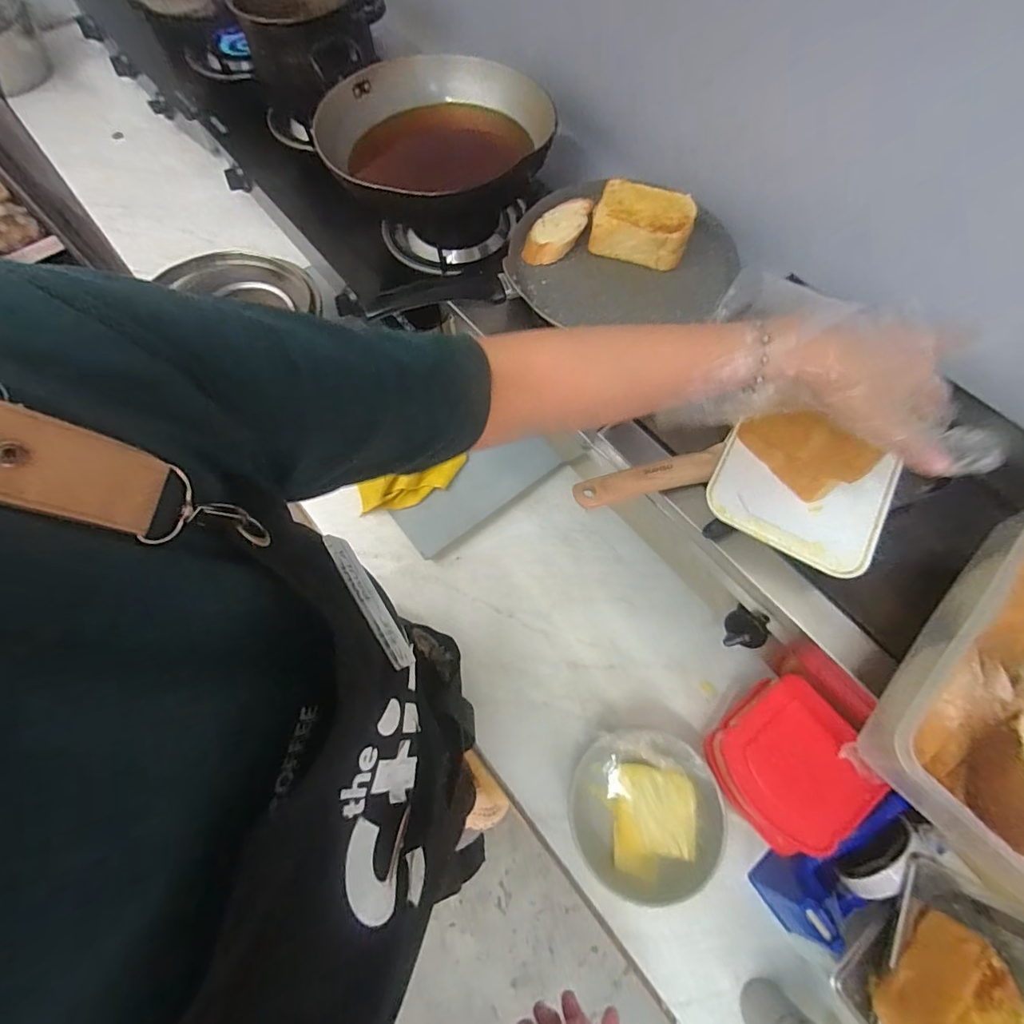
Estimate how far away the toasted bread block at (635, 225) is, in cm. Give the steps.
Opposite edges: (592, 212), (690, 237)
Actual size ≈ 12.7 cm
Apparent size = √((690 - 592)² + (237 - 212)²) = 101 px
Focal length ≈ 480 px
Depth = focal length · actual size / apparent size = 480 · 12.7 / 101 = 60.4 cm
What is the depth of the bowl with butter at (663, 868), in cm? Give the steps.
Opposite edges: (646, 730), (646, 906)
Actual size ≈ 18.3 cm
Apparent size = 906 - 730 = 176 px
Depth = focal length · actual size / apparent size = 480 · 18.3 / 176 = 49.9 cm
